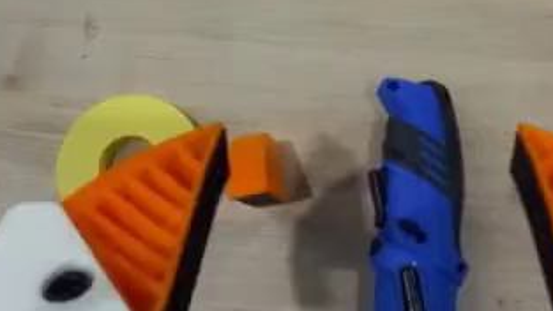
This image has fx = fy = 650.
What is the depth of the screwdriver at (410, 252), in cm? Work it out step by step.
Actual size ≈ 5.0 cm
Endpoints: (369, 253), (459, 251)
Size in pixels = sqrt((459 - 369)^2 + (253 - 251)^2) = 90 px
Distance from the camera = focal length * actual size / size in pixels = 650 * 5.0 / 90 = 36.1 cm
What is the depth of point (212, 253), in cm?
39.6
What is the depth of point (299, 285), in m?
0.391
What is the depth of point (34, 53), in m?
0.424
